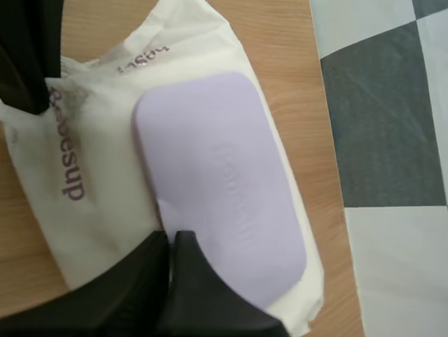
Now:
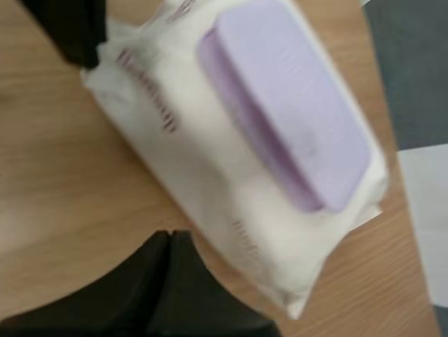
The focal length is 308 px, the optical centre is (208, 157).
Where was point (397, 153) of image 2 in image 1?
[344, 209]
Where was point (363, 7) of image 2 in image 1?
[320, 60]
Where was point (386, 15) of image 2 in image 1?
[340, 72]
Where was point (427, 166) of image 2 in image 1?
[372, 226]
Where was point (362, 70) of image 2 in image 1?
[316, 123]
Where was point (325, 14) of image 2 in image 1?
[283, 64]
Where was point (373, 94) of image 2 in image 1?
[324, 149]
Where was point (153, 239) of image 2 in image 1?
on the gripper
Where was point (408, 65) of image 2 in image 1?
[359, 124]
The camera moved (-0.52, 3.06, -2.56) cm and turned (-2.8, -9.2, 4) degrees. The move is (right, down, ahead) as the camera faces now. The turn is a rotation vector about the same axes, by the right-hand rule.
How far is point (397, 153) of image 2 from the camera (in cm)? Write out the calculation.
Same point in image 1: (344, 209)
Lens distortion: small
Corrected for the turn = (344, 209) rotated by (2.8, 9.2, -4) degrees = (410, 185)
Parallax in y = 185 − 153 = 32 px
Pixels from centre = 185 − 157 = 28 px
Depth = (focal length × move down − pixels from centre × move ahead) ÷ parallax = (308 × 3.06 − 28 × (-2.56)) ÷ 32 = (942.48 − (-71.68)) ÷ 32 = 1014.16 ÷ 32 = 31.7 cm
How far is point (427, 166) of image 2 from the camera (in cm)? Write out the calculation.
Same point in image 1: (372, 226)
Lens distortion: small
Corrected for the turn = (372, 226) rotated by (2.8, 9.2, -4) degrees = (445, 202)
Parallax in y = 202 − 166 = 36 px
Pixels from centre = 202 − 157 = 45 px
Depth = (focal length × move down − pixels from centre × move ahead) ÷ parallax = (308 × 3.06 − 45 × (-2.56)) ÷ 36 = (942.48 − (-115.2)) ÷ 36 = 1057.68 ÷ 36 = 29.4 cm
